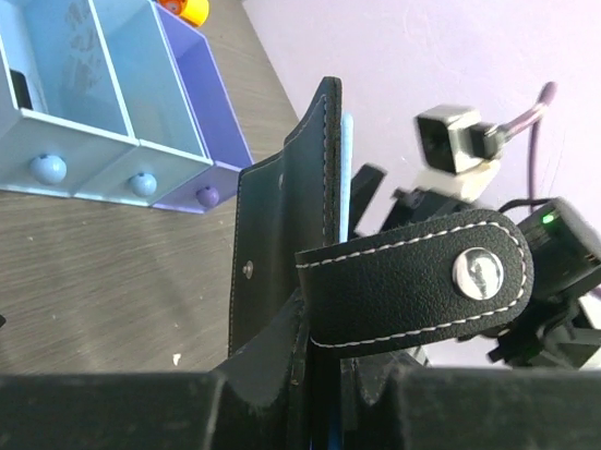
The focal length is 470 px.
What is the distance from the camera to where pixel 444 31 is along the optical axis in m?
0.75

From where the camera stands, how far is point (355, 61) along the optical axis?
0.81 meters

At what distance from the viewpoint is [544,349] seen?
13.46 inches

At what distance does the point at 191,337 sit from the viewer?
38.3 cm

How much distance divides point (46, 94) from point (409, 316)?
1.205 ft

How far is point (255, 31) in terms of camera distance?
0.88 m

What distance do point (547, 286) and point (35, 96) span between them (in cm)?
38.9

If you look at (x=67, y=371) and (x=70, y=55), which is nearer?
(x=67, y=371)

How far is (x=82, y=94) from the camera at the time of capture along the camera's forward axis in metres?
0.34

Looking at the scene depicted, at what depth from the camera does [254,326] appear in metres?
0.16

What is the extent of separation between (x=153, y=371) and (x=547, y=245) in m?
0.29

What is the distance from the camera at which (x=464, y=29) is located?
0.74 m

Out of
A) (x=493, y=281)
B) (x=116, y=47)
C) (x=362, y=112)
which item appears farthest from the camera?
(x=362, y=112)

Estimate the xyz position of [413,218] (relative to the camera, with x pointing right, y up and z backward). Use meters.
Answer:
(0.079, 0.004, -0.321)

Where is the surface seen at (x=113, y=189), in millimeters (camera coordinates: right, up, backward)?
(-138, 27, -362)

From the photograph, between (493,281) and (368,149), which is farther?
(368,149)

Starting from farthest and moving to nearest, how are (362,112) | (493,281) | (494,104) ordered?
(362,112) → (494,104) → (493,281)

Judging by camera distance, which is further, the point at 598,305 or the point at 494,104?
the point at 494,104

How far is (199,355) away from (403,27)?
63.8cm

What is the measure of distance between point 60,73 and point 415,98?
571 mm

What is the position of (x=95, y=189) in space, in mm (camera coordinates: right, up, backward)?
(-148, 26, -352)

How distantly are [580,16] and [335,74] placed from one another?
389mm

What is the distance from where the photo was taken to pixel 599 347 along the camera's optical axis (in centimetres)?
35.6
